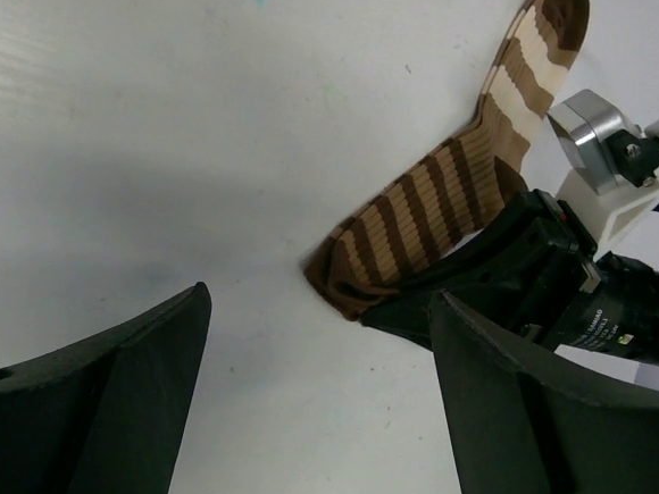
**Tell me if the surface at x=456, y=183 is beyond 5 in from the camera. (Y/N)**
Y

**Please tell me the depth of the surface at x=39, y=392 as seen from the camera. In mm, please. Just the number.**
66

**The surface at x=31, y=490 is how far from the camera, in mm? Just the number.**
68

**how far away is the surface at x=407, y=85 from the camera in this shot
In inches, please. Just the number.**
10.8

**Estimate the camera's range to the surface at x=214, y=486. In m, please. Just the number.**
0.255

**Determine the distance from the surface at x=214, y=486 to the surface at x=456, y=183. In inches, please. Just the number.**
9.7

